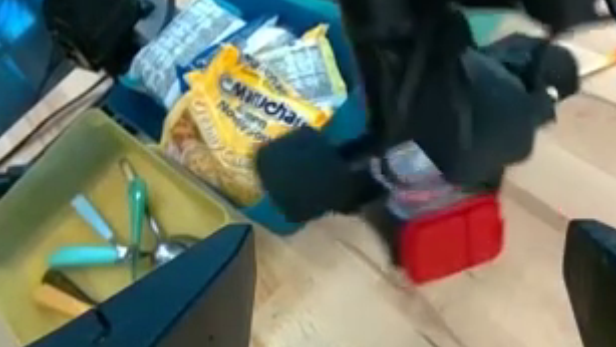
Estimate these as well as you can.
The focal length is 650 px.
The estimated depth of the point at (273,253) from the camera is 559 mm.
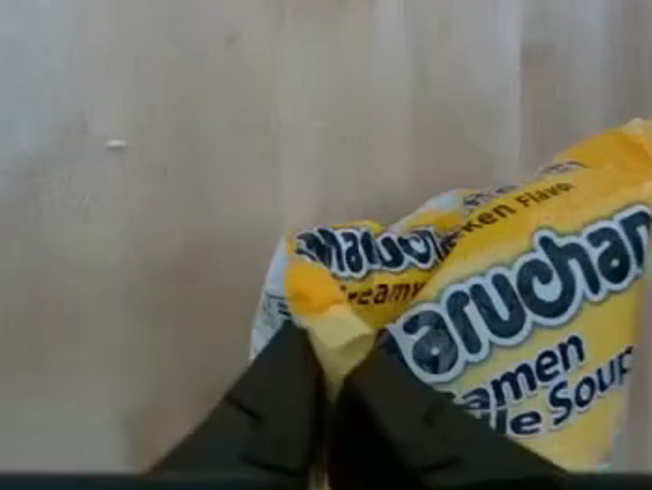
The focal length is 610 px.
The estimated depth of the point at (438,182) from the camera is 173 mm.
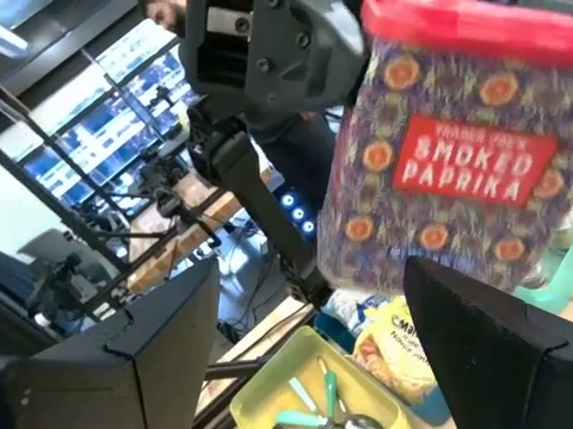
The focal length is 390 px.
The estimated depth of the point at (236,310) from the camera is 2379 mm.
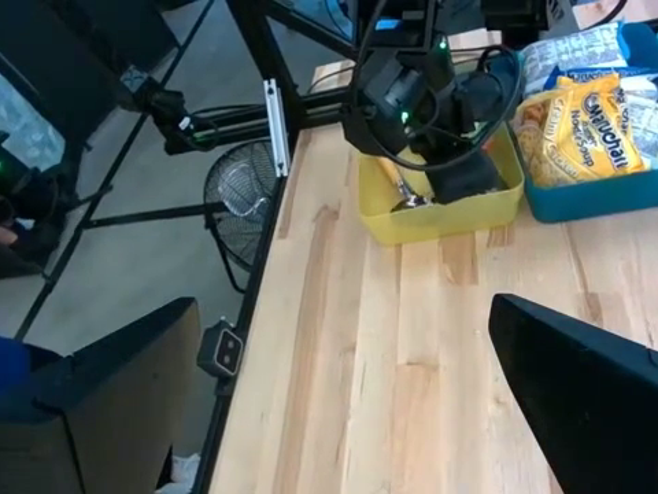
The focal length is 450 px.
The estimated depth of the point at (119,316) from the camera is 1862 mm.
